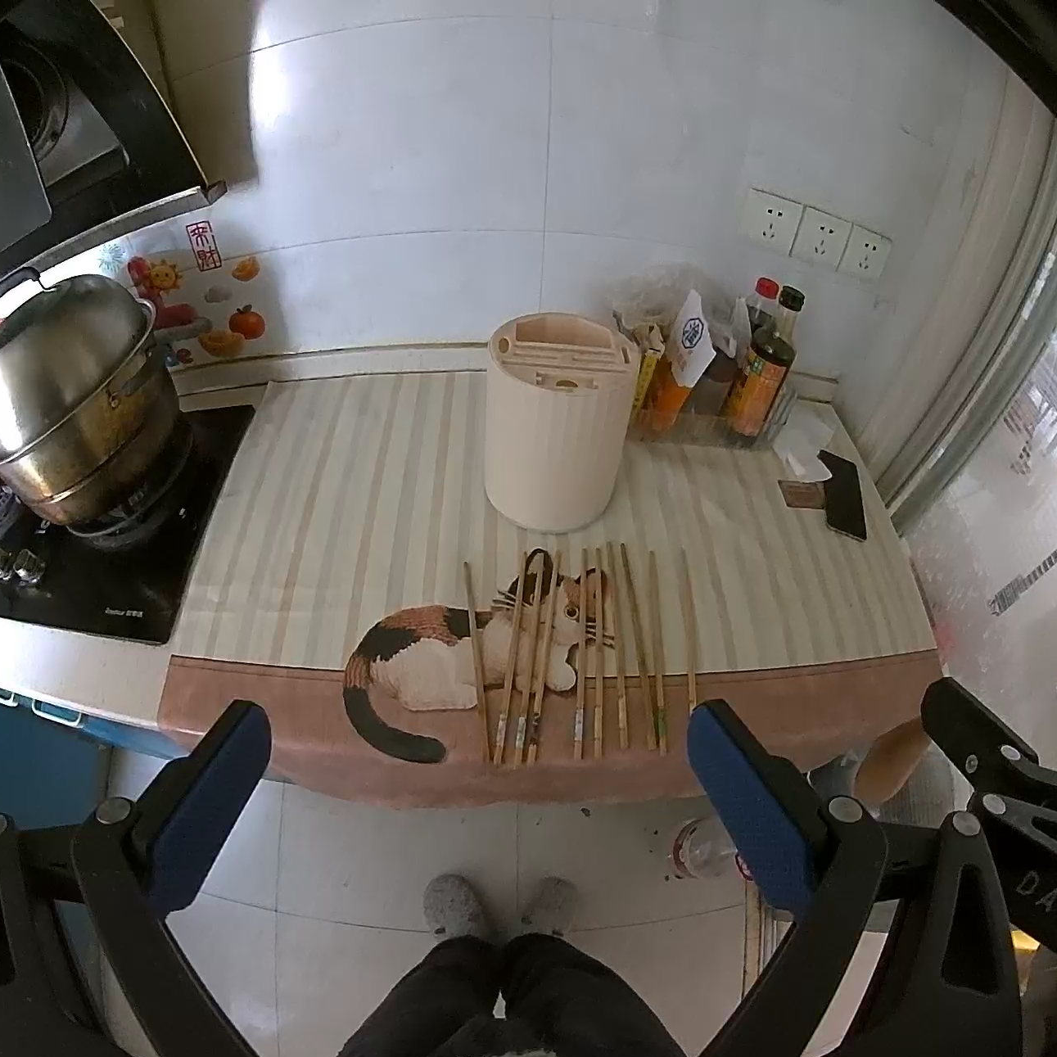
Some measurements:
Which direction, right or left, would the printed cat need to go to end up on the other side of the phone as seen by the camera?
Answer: Right.
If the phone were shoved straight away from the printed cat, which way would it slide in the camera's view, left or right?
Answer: Right.
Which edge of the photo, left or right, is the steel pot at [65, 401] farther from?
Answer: Right.
